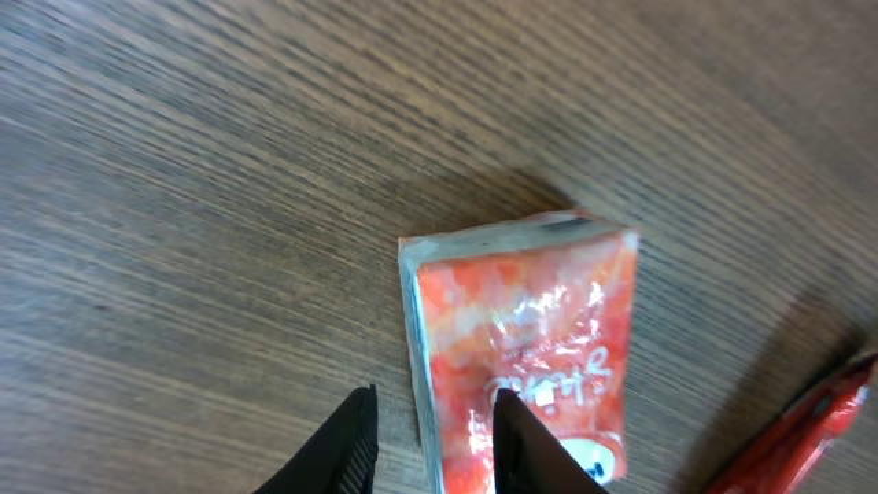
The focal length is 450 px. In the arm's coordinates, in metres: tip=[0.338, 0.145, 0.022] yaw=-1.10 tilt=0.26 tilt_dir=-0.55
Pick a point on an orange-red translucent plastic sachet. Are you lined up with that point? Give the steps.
Orange-red translucent plastic sachet: pixel (535, 345)
Where the gripper would land: (433, 409)
Error right in the image ≈ 0.022 m
Error up in the image ≈ 0.012 m
Image right, in the arm's axes = (cos(yaw), sin(yaw)) = (cos(-1.10), sin(-1.10)) = (0.454, -0.891)
Image up, in the arm's axes = (-sin(yaw), cos(yaw)) = (0.891, 0.454)
Move = error right × image right + error up × image up = 0.022 × (0.454, -0.891) + 0.012 × (0.891, 0.454) = (0.021, -0.014) m
Target = tip + move = (0.338, 0.145) + (0.021, -0.014) = (0.359, 0.131) m
Distance to move = √(0.021² + (-0.014)²) = 0.025 m
Lined up (within 0.02 m)? 0.025 ≥ 0.02, so no
